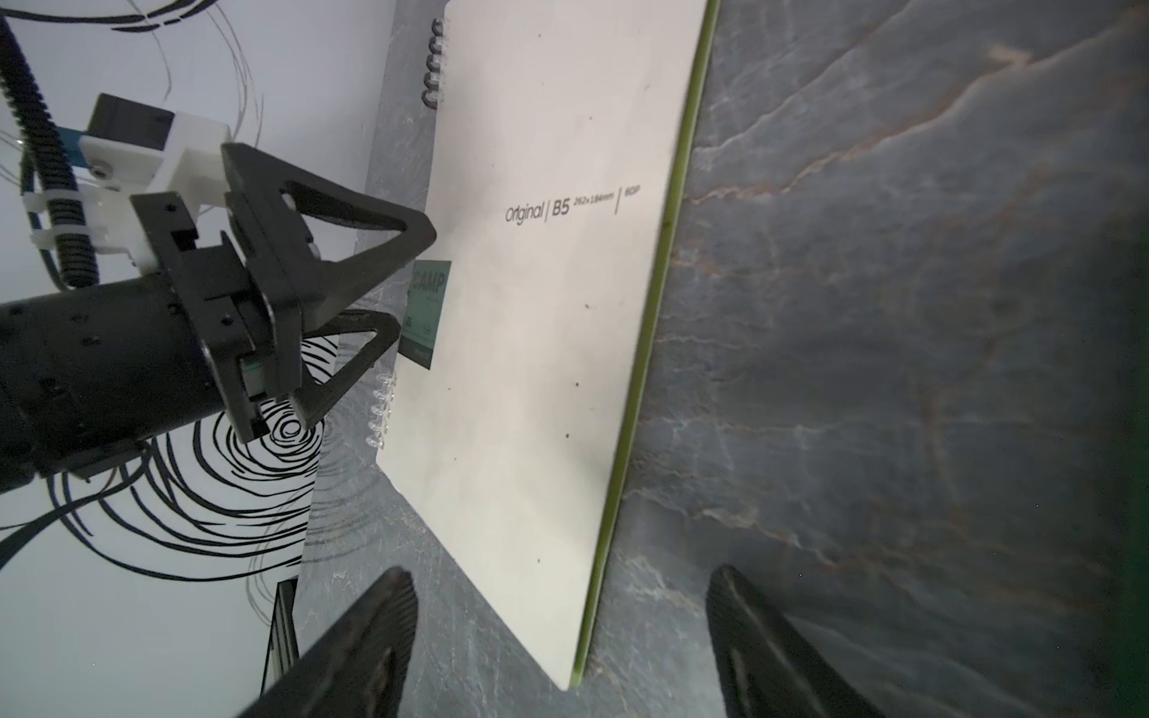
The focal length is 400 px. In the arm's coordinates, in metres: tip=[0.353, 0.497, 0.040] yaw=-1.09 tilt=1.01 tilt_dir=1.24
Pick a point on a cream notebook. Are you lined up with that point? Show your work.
Cream notebook: at (532, 300)
Going straight down, the gripper lands at: (642, 563)
Offset right in the image ~ -0.043 m
Offset up in the image ~ 0.082 m
Image right, in the arm's axes = (cos(yaw), sin(yaw)) = (cos(-1.09), sin(-1.09)) = (0.462, -0.887)
Image up, in the arm's axes = (-sin(yaw), cos(yaw)) = (0.887, 0.462)
Move = offset right * image right + offset up * image up = -0.043 * (0.462, -0.887) + 0.082 * (0.887, 0.462) = (0.053, 0.076) m
Goal = tip + move = (0.353, 0.497) + (0.053, 0.076) = (0.406, 0.573) m
Distance to move = sqrt(0.053**2 + 0.076**2) = 0.093 m
Lined up (within 0.02 m)? 0.093 >= 0.02, so no
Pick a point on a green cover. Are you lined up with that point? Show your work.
Green cover: at (676, 188)
Going straight down, the gripper lands at: (642, 563)
Offset right in the image ~ 0.020 m
Offset up in the image ~ 0.099 m
Image right, in the arm's axes = (cos(yaw), sin(yaw)) = (cos(-1.09), sin(-1.09)) = (0.462, -0.887)
Image up, in the arm's axes = (-sin(yaw), cos(yaw)) = (0.887, 0.462)
Move = offset right * image right + offset up * image up = 0.020 * (0.462, -0.887) + 0.099 * (0.887, 0.462) = (0.097, 0.028) m
Goal = tip + move = (0.353, 0.497) + (0.097, 0.028) = (0.450, 0.525) m
Distance to move = sqrt(0.097**2 + 0.028**2) = 0.101 m
Lined up (within 0.02 m)? 0.101 >= 0.02, so no
